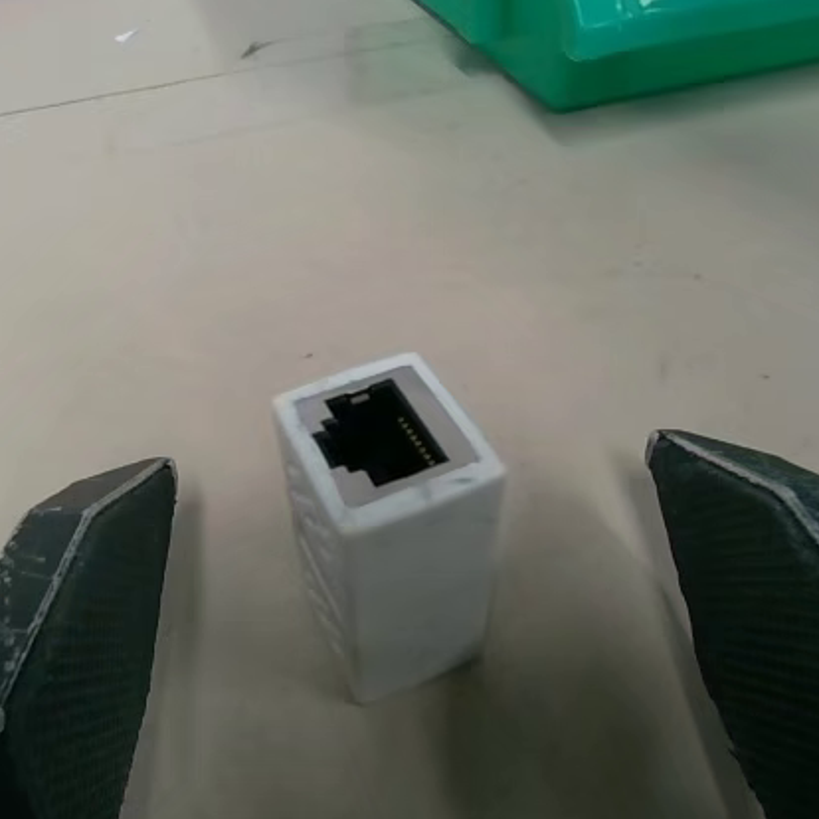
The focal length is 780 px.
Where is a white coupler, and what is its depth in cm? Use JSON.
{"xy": [386, 519], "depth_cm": 7.6}
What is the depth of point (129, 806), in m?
0.085
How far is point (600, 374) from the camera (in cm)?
12.7
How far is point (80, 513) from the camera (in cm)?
7.7
